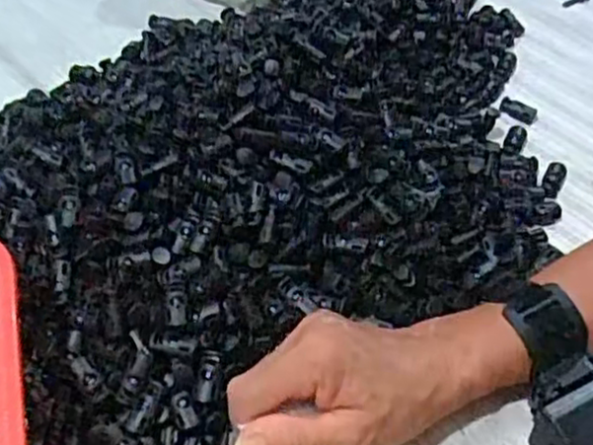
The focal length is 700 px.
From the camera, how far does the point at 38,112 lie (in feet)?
1.584

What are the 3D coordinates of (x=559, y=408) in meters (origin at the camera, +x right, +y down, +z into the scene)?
(0.137, 0.096, 0.372)

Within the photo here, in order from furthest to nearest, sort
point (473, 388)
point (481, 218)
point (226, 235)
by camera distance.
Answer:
1. point (481, 218)
2. point (226, 235)
3. point (473, 388)

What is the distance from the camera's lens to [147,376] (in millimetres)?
379

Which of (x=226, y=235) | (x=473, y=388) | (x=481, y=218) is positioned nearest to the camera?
(x=473, y=388)

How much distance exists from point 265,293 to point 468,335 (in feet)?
0.375

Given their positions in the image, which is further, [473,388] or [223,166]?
[223,166]

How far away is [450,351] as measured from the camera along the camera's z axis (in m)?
0.366

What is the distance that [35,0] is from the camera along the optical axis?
0.589 metres

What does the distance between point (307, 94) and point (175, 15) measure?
18.0 centimetres

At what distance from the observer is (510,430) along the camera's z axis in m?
0.402

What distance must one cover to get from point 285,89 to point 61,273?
0.596ft

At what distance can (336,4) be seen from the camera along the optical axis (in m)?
0.538

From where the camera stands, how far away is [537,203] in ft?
1.570

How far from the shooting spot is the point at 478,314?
39.4 centimetres

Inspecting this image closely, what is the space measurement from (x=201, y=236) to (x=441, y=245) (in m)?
0.147

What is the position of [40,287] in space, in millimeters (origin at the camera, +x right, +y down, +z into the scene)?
(-146, 37, 405)

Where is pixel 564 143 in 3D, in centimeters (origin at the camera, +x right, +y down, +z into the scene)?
(20.1, -5.9, 52.5)

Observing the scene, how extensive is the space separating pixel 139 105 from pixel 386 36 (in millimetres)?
195

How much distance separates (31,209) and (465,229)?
267mm

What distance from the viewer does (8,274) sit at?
363mm

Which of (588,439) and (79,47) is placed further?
(79,47)
